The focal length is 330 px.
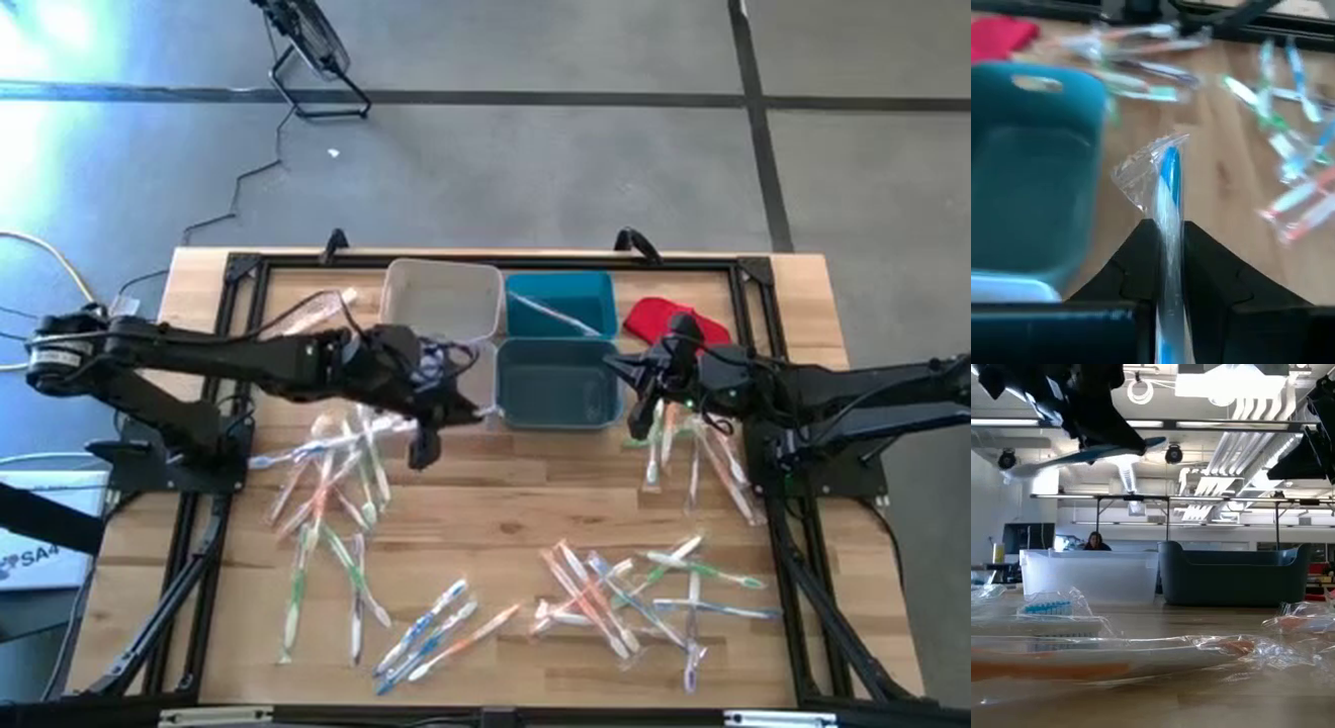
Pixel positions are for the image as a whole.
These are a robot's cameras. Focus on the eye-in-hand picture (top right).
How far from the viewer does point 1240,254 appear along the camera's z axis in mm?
331

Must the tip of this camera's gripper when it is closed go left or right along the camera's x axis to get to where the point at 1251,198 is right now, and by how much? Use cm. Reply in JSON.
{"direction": "right", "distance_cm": 10.6}

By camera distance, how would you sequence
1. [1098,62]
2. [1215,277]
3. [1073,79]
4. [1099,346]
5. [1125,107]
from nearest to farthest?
[1099,346] < [1215,277] < [1073,79] < [1125,107] < [1098,62]

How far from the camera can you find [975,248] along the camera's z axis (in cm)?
28.8

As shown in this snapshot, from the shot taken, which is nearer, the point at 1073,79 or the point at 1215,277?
the point at 1215,277

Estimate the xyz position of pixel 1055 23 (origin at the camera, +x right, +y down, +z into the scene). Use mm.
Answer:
(-162, -261, 531)

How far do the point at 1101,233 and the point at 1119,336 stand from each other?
0.286m

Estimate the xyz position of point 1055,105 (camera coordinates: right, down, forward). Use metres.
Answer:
(-0.108, -0.084, 0.354)

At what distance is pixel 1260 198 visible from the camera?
375 millimetres

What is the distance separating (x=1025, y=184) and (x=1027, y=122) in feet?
0.265

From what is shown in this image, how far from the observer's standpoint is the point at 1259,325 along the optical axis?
2.05 inches

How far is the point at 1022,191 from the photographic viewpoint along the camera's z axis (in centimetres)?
32.7

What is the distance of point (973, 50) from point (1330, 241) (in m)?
0.500

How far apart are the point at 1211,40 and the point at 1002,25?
0.335 m

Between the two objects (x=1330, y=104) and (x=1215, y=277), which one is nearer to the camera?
(x=1215, y=277)

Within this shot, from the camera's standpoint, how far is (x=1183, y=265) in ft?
0.299

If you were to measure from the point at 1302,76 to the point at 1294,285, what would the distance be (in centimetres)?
35.2

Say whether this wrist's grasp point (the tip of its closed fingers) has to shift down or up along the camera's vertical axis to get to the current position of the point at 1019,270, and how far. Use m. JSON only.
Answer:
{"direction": "down", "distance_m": 0.059}

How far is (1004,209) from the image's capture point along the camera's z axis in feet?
1.026

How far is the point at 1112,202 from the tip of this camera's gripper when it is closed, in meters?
0.233

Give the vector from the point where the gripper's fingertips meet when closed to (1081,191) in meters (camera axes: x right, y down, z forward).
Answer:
(-0.079, -0.010, 0.230)

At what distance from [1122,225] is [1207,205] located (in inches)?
3.79

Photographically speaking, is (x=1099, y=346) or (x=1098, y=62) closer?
(x=1099, y=346)

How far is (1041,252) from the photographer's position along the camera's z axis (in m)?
0.295

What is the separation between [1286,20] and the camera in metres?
0.589

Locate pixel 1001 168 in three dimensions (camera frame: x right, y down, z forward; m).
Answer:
(-0.161, -0.014, 0.337)

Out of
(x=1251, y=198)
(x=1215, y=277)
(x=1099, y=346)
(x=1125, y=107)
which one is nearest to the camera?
(x=1099, y=346)
